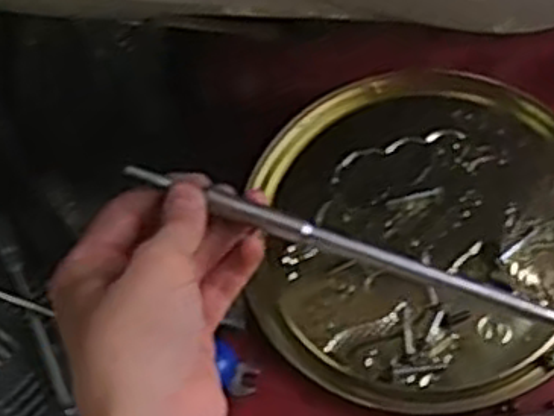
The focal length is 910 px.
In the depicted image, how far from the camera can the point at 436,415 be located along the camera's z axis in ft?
1.924

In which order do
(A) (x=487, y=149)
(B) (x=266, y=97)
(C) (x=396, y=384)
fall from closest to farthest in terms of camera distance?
(C) (x=396, y=384), (A) (x=487, y=149), (B) (x=266, y=97)

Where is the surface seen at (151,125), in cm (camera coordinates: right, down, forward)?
(-9.5, -6.3, 75.1)

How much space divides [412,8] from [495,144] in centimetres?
25.1

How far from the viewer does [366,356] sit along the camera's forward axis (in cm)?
60.4

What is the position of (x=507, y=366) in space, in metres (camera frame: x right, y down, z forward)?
(0.152, 0.105, 0.587)

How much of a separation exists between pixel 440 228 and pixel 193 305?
30.3cm

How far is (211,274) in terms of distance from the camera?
437 millimetres

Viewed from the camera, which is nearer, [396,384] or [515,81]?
[396,384]

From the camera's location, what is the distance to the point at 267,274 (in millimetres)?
642

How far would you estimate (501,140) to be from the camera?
66.7 centimetres

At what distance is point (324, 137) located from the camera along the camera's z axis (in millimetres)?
693

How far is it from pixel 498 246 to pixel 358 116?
150 mm

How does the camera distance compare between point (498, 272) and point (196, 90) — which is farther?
point (196, 90)

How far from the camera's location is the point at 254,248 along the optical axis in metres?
0.430

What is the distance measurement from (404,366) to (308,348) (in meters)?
0.066

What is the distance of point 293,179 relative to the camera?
678 millimetres

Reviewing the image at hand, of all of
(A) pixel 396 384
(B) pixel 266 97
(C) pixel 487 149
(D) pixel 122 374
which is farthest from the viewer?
(B) pixel 266 97

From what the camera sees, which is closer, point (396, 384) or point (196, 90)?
point (396, 384)

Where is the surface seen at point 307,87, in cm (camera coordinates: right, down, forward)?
(2.5, -9.4, 73.1)

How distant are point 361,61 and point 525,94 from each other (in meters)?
0.130

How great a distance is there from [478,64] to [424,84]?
48 mm

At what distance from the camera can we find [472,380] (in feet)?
1.924
